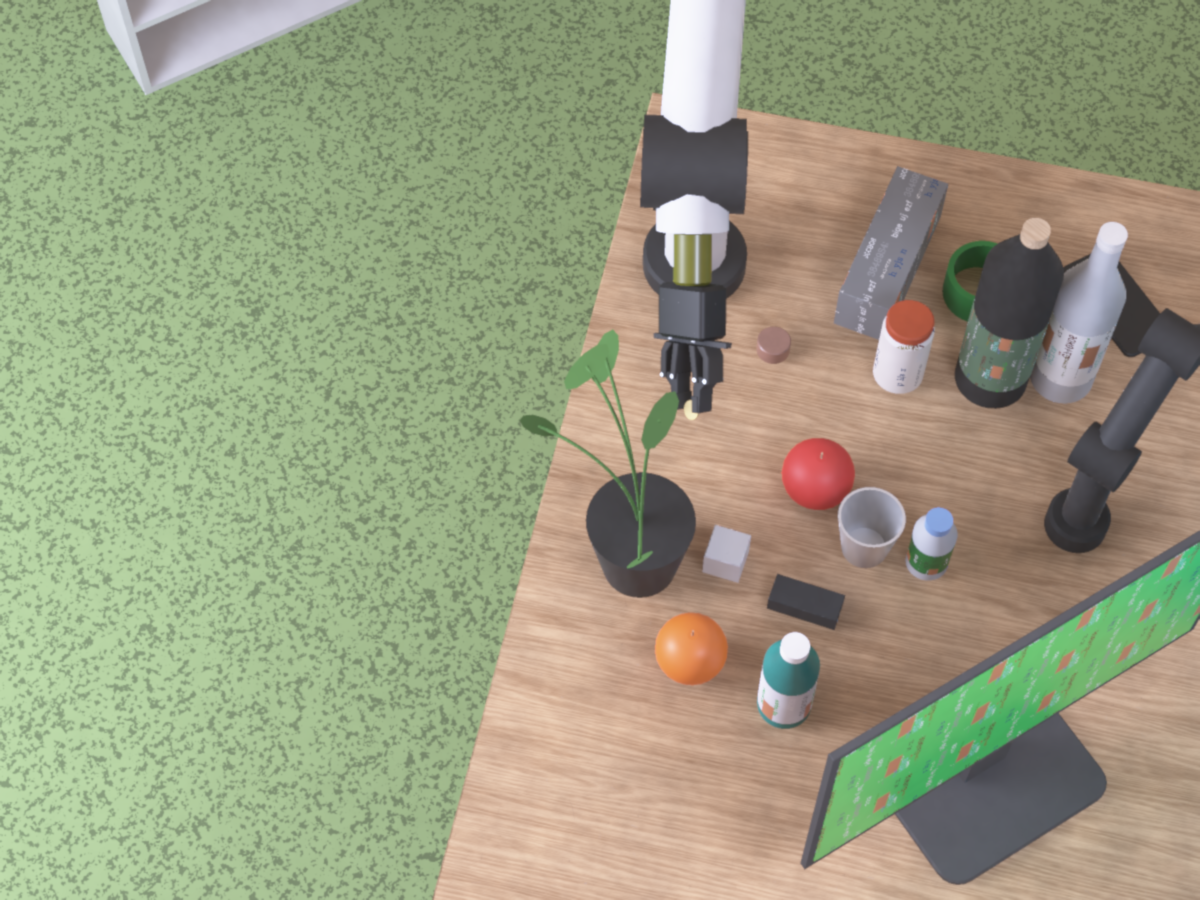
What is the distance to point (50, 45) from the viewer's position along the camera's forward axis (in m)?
3.686

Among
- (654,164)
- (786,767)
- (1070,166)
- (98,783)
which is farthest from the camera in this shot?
(1070,166)

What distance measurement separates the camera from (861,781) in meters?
2.002

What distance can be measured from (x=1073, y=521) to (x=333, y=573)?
1.224 metres

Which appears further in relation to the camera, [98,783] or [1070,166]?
[1070,166]

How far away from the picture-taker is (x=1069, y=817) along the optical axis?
2.289 m

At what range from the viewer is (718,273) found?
8.515 feet

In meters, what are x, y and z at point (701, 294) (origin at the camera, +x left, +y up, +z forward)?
(-0.105, 0.161, 2.204)

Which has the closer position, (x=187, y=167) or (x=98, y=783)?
(x=98, y=783)

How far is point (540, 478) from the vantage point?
10.740 feet

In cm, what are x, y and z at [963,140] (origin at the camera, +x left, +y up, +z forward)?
(-61.2, 52.1, 358.2)

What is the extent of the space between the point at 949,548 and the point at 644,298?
0.511 meters

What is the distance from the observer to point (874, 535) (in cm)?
245.7

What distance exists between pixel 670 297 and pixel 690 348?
5.8 centimetres

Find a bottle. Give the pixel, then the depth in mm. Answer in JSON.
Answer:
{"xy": [1009, 317], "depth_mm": 2370}

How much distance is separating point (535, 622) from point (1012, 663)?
63.4 centimetres

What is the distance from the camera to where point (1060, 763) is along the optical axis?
7.601 feet

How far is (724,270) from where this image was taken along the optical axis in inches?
102.27
